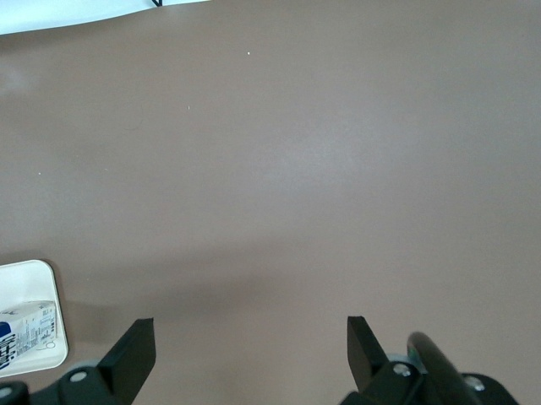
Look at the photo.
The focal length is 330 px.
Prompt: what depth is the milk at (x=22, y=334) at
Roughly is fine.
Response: About 56 centimeters.

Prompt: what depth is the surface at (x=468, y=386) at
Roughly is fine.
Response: About 9 centimeters.

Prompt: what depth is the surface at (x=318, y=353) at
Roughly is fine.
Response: About 65 centimeters.

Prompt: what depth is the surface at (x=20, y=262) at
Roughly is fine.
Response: About 65 centimeters.

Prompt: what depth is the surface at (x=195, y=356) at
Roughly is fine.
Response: About 65 centimeters.

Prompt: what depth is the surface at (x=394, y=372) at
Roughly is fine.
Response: About 10 centimeters.

